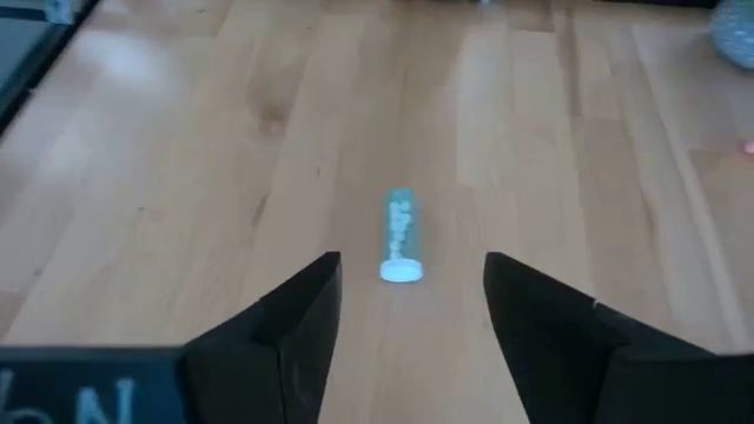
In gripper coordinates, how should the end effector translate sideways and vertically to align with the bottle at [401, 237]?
0.6 cm to the right, 4.8 cm down
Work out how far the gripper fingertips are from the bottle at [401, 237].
14.0 cm
